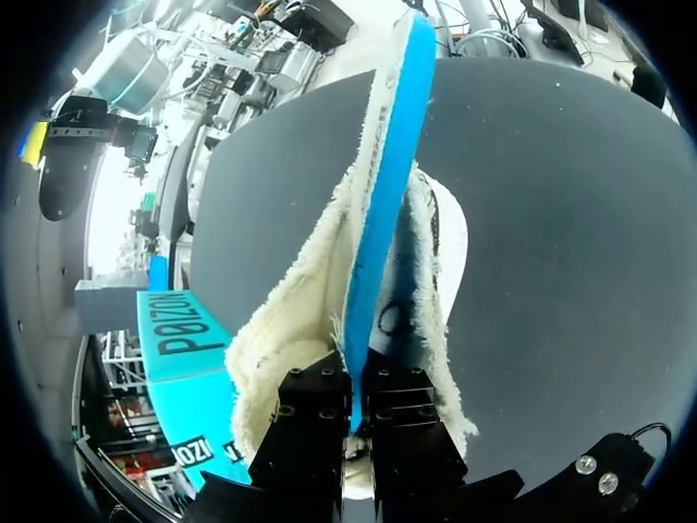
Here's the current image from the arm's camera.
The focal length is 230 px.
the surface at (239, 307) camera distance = 300 mm
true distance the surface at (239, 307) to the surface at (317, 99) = 301 mm
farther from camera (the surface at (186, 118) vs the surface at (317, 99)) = the surface at (186, 118)
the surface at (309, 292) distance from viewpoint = 109 mm
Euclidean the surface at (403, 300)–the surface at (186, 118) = 5230 mm
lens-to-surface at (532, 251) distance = 108 mm
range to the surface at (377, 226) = 64 mm
